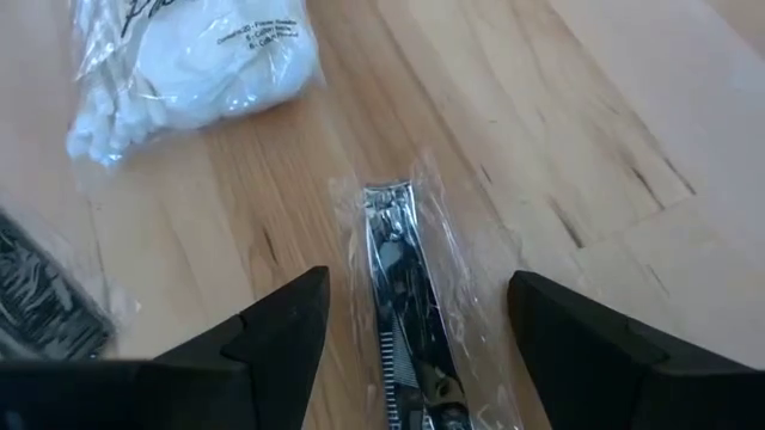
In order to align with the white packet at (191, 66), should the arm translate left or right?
From what I can see, left.
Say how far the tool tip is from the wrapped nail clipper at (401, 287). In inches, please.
It's 0.6 in.
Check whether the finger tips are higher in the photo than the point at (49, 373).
Yes.
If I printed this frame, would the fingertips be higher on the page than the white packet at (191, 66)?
No.
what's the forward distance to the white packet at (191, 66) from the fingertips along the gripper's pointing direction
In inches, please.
Approx. 0.8 in.
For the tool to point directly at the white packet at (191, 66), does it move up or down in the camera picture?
Needs to go up.
